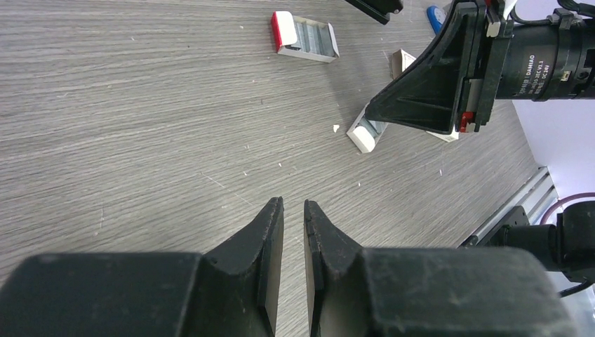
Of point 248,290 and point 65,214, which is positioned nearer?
point 248,290

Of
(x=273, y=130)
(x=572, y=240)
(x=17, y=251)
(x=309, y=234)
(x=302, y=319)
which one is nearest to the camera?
(x=309, y=234)

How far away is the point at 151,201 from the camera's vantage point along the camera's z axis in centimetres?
20.1

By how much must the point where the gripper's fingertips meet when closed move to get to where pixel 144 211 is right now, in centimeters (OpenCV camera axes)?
(-9.7, 0.9, 4.8)

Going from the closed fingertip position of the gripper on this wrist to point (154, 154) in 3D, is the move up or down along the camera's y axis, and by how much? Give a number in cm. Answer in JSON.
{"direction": "up", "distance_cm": 2.9}

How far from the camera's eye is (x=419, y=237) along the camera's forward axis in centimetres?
35.0

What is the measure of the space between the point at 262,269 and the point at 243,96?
8.23 inches

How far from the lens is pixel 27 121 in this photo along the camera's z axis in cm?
17.3

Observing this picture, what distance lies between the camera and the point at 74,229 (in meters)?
0.175

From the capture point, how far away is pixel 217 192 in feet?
0.748

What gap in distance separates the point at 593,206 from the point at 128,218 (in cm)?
49.3

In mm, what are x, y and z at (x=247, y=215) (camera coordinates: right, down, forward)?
(-39, 35, 237)

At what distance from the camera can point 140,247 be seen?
0.191 m

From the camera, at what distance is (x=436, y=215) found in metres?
0.377

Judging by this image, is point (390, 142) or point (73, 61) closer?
point (73, 61)

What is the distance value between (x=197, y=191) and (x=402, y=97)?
192 mm

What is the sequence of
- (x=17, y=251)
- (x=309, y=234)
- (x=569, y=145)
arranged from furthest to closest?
(x=569, y=145) → (x=17, y=251) → (x=309, y=234)

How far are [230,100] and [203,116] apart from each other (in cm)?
2.9

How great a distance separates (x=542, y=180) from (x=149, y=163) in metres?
0.723

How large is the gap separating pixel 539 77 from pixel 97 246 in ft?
1.037

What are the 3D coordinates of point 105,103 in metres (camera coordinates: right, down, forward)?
(-0.127, -0.044, 0.198)

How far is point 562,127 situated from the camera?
59.8 centimetres

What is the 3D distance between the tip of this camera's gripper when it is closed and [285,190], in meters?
0.112

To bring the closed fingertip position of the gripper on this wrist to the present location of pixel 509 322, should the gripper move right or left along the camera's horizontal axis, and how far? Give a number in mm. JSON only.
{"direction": "right", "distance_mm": 23}

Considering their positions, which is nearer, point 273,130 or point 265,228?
point 265,228

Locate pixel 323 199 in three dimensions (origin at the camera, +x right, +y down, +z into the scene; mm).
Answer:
(25, 27, 283)

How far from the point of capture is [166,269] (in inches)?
1.29
